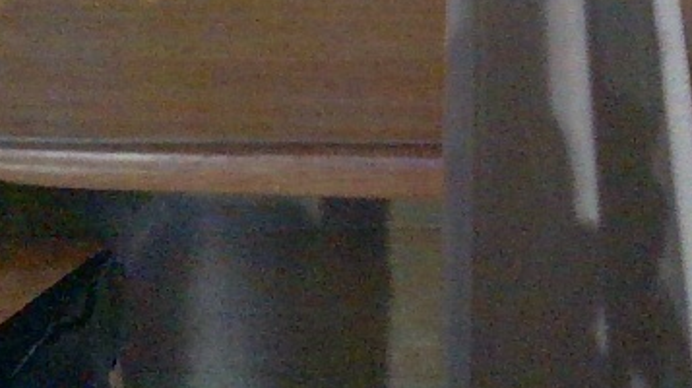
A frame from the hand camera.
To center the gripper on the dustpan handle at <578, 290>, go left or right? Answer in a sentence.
Relative to the end effector, the dustpan handle at <578, 290> falls on the right.
